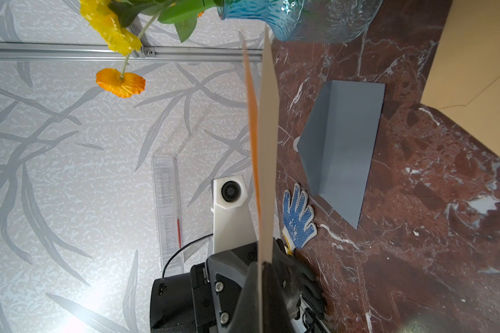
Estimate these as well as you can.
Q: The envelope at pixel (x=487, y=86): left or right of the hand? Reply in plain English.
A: Confirmed: right.
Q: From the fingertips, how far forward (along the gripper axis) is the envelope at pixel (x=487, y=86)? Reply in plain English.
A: 116 mm from the fingertips.
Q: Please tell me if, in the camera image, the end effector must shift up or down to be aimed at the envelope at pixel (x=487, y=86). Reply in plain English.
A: I'd say up.
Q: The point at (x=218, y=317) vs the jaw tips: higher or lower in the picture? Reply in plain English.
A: In the picture, the point at (x=218, y=317) appears lower than the jaw tips.
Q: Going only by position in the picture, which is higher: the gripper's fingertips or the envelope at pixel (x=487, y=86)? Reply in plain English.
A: In the picture, the envelope at pixel (x=487, y=86) appears higher than the gripper's fingertips.
